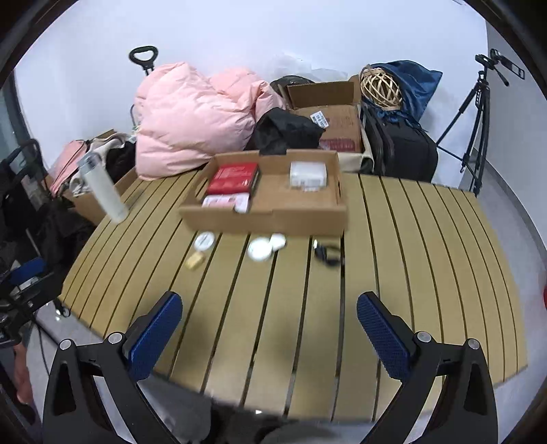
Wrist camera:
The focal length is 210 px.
### what is distance between the white round lid near (204, 240) and the small yellow block near (194, 261)
Answer in millimetres.
around 48 mm

### what is distance between point (102, 292) and the white bottle near (103, 189)
Answer in millimetres.
around 254 mm

### what is distance between the pink puffy jacket near (195, 116) and the shallow cardboard tray near (267, 213)
Answer in millimetres.
around 347 mm

### what is distance between point (274, 98) and point (447, 215)
Answer in millimetres.
around 556 mm

